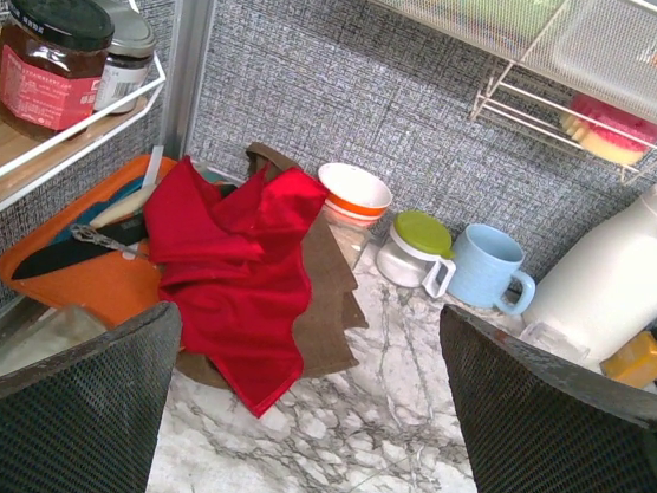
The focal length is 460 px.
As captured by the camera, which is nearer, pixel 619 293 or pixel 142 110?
pixel 142 110

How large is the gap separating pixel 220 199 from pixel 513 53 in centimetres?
39.3

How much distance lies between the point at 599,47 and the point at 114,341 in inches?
19.15

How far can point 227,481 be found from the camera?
1.262ft

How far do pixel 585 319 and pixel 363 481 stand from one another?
1.262 feet

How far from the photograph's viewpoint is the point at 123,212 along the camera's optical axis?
56.7 cm

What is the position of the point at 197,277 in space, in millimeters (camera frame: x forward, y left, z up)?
(461, 132, -31)

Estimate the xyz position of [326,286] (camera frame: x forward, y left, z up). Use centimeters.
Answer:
(54.4, 0.3, -4.7)

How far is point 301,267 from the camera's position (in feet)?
1.833

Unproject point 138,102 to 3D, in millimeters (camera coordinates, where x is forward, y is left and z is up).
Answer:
(383, 159, 121)

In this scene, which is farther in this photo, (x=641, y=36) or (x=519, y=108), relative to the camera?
(x=519, y=108)

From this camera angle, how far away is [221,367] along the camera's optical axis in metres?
0.430

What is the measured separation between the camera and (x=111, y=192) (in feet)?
1.950

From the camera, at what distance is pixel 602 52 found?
17.09 inches

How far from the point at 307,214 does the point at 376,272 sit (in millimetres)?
138

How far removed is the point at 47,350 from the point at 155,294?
0.120 meters

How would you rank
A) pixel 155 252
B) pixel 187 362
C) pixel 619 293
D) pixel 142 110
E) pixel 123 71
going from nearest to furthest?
pixel 123 71, pixel 142 110, pixel 187 362, pixel 155 252, pixel 619 293

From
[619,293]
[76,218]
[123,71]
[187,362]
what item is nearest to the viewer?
[123,71]

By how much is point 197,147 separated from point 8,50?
49.9 cm

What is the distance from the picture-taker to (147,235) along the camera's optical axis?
553mm

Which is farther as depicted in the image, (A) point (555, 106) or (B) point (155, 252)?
(A) point (555, 106)

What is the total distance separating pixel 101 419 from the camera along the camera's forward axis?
0.303ft

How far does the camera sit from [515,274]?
639 mm
